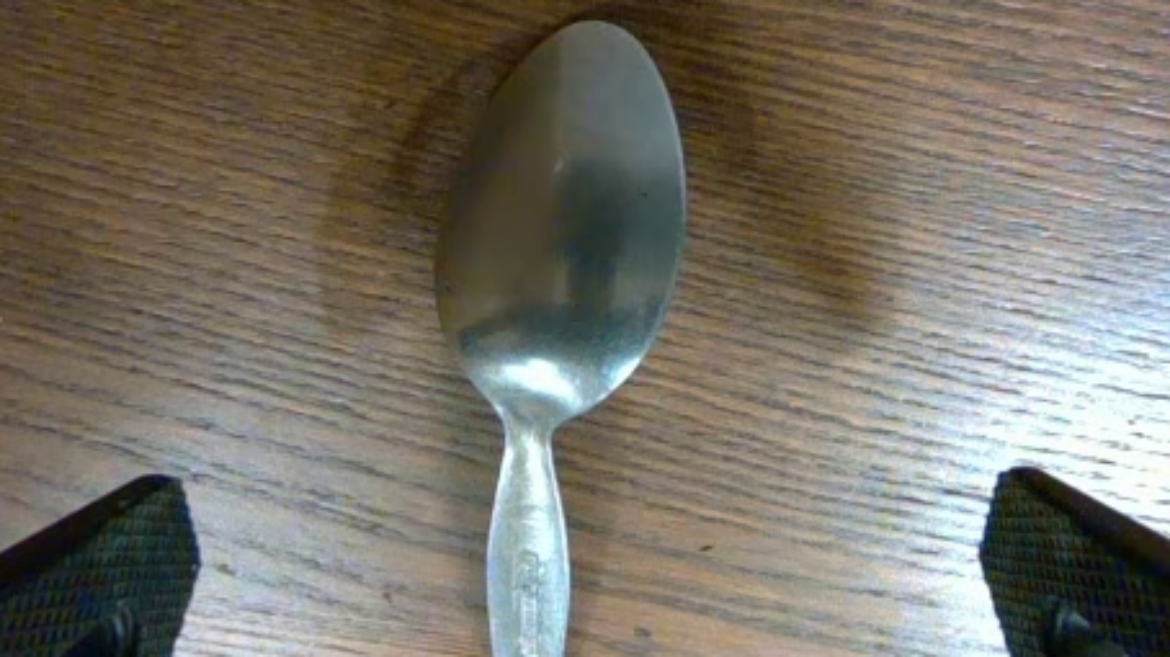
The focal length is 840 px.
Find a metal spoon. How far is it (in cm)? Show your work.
Position in the image: (563, 233)
Opposite edges: (441, 326), (632, 370)
Span in the image = √((632 - 441)² + (370 - 326)²) = 196 px
Real span ≈ 2.3 cm
Depth = focal length × real span / span in the image = 840 × 2.3 / 196 = 9.9 cm
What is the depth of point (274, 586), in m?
0.131
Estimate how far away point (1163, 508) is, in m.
0.118
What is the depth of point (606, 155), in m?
0.091
